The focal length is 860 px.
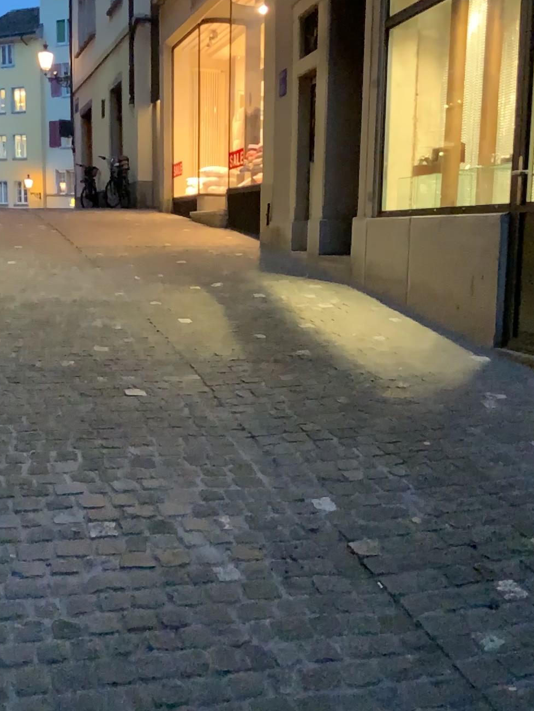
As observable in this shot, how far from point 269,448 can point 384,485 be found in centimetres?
54

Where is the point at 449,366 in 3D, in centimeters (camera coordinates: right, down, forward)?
(104, 6, 497)

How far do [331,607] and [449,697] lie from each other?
45 centimetres

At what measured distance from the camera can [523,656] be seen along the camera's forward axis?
2.30 meters

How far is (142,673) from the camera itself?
2.06 metres

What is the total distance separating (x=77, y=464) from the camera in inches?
129

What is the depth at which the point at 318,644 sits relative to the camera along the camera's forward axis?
2276 millimetres

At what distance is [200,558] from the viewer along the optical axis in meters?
2.66

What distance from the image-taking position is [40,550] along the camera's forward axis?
2608 mm

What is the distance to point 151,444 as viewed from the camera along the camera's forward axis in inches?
140

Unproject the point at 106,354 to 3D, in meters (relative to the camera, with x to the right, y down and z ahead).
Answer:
(-0.92, -0.01, 4.91)

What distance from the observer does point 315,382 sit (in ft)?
15.0

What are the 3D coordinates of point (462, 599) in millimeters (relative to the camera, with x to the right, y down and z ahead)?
(571, 716, 2562)

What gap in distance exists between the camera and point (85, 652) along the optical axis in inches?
83.5
